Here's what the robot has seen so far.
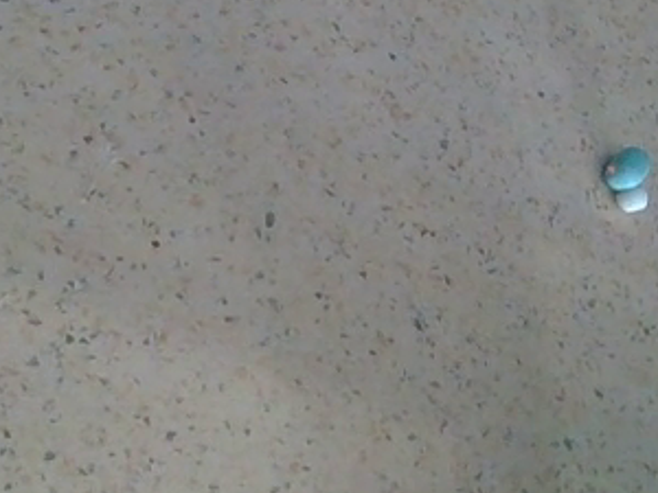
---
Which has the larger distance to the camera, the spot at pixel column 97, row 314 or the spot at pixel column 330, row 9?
the spot at pixel column 330, row 9
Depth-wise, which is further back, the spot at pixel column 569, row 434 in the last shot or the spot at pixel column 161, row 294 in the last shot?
the spot at pixel column 569, row 434 in the last shot
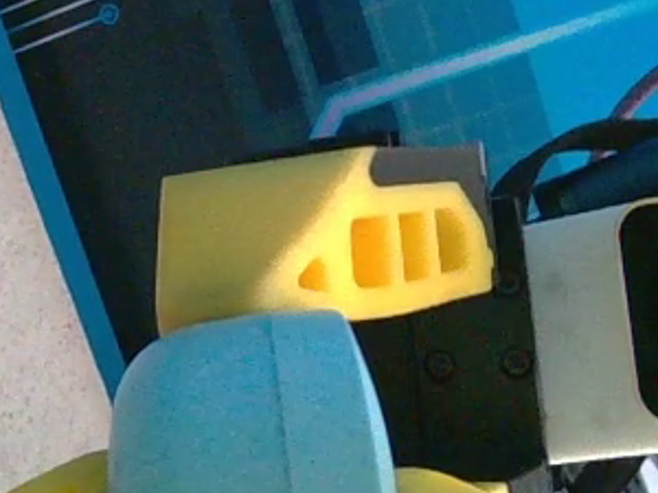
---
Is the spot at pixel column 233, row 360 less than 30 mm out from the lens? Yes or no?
no
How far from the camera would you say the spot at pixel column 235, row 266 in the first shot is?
~271 mm
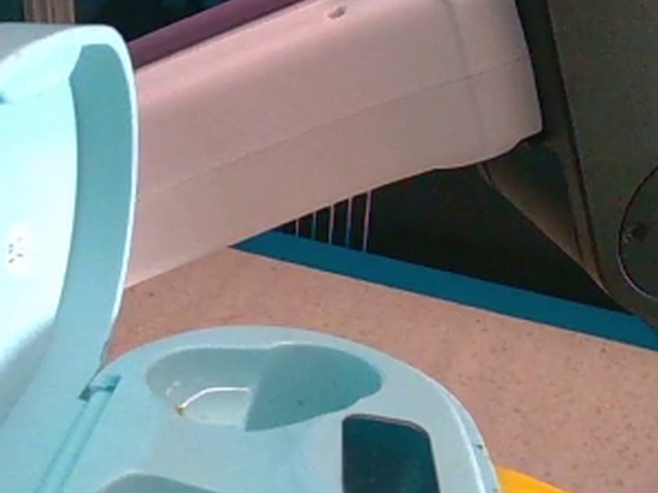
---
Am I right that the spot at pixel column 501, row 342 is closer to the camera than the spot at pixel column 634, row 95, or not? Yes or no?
no
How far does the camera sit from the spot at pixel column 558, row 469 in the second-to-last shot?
~261 mm
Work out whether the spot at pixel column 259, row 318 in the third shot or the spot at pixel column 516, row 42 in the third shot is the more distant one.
the spot at pixel column 259, row 318 in the third shot
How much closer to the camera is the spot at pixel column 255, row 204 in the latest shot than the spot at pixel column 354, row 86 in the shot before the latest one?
465 mm
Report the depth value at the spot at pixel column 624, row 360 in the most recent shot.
~696 mm
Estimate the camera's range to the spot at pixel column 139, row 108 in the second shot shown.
~725 mm
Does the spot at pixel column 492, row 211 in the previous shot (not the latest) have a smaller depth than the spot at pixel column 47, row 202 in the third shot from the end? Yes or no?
yes
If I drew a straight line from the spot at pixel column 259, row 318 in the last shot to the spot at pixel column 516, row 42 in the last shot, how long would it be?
~521 mm
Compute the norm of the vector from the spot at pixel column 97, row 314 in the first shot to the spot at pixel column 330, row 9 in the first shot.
~150 mm
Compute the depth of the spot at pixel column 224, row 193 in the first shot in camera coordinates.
~276 mm
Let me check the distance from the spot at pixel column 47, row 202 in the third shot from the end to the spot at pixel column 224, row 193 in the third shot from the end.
~58 mm
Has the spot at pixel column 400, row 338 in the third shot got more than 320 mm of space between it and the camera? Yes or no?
yes
